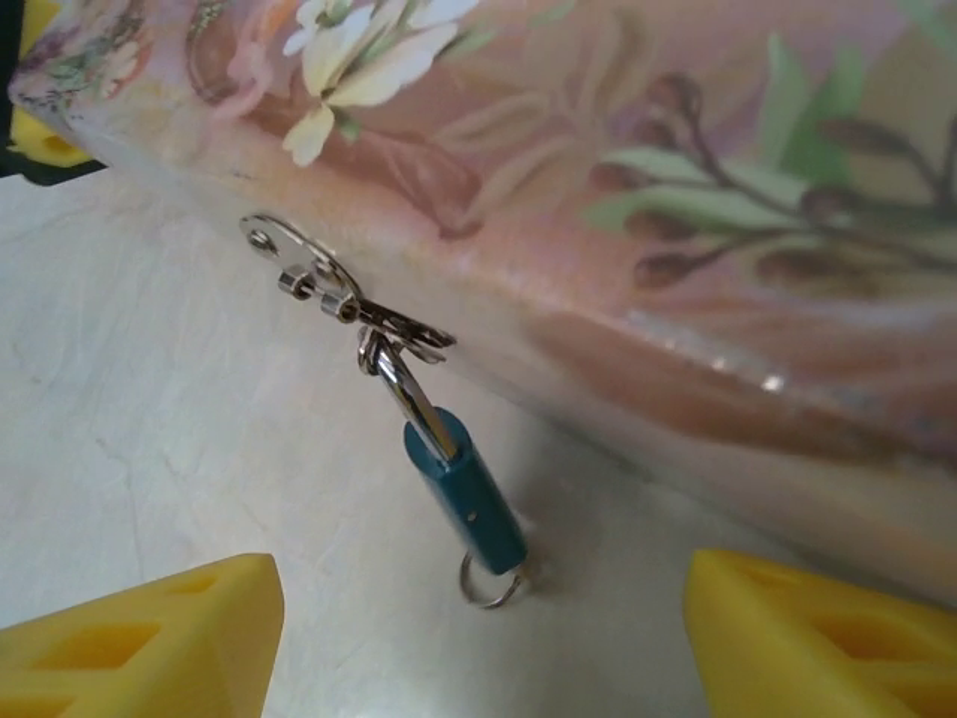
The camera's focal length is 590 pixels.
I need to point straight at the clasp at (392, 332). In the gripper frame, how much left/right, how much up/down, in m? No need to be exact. 0.01m left / 0.04m up
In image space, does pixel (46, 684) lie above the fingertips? no
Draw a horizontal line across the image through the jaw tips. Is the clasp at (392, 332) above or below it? above
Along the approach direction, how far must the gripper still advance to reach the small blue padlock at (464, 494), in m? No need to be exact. 0.01m
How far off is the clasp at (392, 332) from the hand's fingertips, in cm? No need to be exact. 4cm
